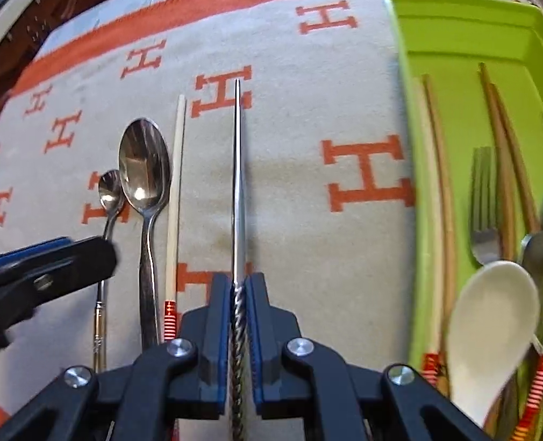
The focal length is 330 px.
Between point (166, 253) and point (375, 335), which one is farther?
point (166, 253)

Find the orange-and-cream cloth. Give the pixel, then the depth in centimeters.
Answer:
(316,128), 18.9 centimeters

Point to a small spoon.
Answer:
(109, 192)

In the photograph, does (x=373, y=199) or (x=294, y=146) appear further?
(x=294, y=146)

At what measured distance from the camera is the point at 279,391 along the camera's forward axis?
7.2 centimetres

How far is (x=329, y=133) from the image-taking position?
0.609ft

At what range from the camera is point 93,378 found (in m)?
0.064

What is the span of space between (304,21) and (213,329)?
0.793 feet

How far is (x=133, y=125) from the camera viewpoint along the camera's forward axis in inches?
7.78

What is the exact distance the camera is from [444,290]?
0.439ft

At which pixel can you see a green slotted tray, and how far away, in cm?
(451, 42), 17.2 cm

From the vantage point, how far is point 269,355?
0.264 feet

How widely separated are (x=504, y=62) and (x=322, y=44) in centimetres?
13.8

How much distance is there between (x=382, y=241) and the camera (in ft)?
0.510

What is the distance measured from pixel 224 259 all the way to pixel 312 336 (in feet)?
0.203

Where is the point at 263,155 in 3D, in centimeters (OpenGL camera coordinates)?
(-0.4, 3.8, -19.1)

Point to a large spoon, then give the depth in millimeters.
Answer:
(145,171), 190 millimeters

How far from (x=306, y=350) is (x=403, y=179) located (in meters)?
0.116

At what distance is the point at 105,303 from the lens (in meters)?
0.182

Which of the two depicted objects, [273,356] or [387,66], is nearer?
[273,356]

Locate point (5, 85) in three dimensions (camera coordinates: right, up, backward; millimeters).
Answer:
(-479, 239, -411)

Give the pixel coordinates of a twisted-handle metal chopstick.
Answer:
(238, 176)
